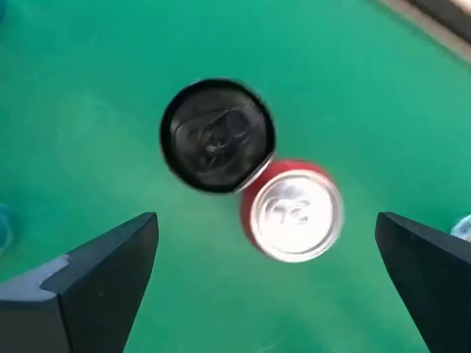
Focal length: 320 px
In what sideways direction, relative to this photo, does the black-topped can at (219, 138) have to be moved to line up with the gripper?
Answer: Right.
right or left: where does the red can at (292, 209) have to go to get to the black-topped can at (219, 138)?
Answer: Left.
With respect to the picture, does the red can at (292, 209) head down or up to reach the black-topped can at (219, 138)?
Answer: Up.
